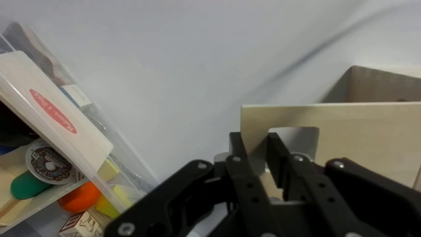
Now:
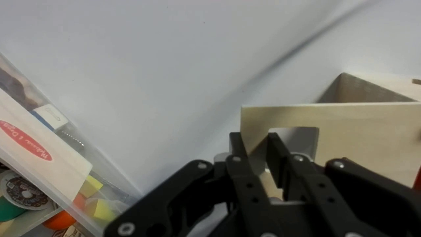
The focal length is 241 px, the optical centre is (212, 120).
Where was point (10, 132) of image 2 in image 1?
[40, 101]
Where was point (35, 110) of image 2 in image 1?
[62, 86]
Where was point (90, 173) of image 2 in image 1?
[109, 155]
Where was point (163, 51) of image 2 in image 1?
[188, 34]
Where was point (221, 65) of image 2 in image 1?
[244, 50]
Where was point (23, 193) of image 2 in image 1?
[46, 164]
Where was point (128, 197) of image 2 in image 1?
[144, 184]
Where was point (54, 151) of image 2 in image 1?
[79, 126]
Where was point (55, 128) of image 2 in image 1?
[80, 106]
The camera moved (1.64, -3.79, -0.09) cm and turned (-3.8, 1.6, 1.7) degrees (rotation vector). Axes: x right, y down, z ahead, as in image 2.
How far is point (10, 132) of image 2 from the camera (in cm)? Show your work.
Match in image 1: (40, 101)
Lens distortion: small
Corrected for the turn = (40, 101) rotated by (3.8, -1.6, -1.7) degrees = (28, 90)
Disparity in y = 90 - 132 = -42 px
Pixels from centre = 90 - 120 = -30 px
Depth = (focal length * move down - pixels from centre * move ahead) / disparity = (241 * (-3.79) - (-30) * (-0.09)) / (-42) = (-913.39 - 2.7) / (-42) = -916.09 / (-42) = 21.8 cm
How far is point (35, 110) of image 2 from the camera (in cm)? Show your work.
Match in image 1: (62, 86)
Lens distortion: small
Corrected for the turn = (62, 86) rotated by (3.8, -1.6, -1.7) degrees = (50, 73)
Disparity in y = 73 - 110 = -37 px
Pixels from centre = 73 - 120 = -47 px
Depth = (focal length * move down - pixels from centre * move ahead) / disparity = (241 * (-3.79) - (-47) * (-0.09)) / (-37) = (-913.39 - 4.23) / (-37) = -917.62 / (-37) = 24.8 cm
